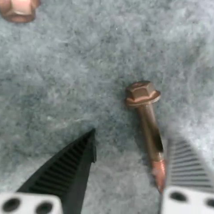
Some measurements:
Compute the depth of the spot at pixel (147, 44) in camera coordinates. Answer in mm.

Estimated at 119 mm.

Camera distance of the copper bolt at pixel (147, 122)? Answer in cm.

Close to 12.0 cm.

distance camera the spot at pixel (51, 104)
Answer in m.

Approximately 0.113 m.

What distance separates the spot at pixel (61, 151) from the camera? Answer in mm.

It's about 108 mm away.

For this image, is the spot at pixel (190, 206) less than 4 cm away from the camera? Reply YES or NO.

NO

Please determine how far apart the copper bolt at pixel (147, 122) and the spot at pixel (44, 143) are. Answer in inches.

It comes to 2.4 in.

